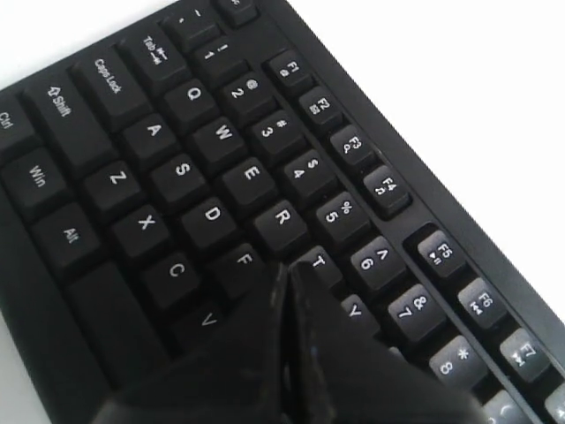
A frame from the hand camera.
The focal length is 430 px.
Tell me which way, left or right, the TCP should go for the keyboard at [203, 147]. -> Left.
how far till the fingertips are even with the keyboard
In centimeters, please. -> 4.7 centimeters.
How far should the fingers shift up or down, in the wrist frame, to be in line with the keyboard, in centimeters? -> Up: 3.6 centimeters.
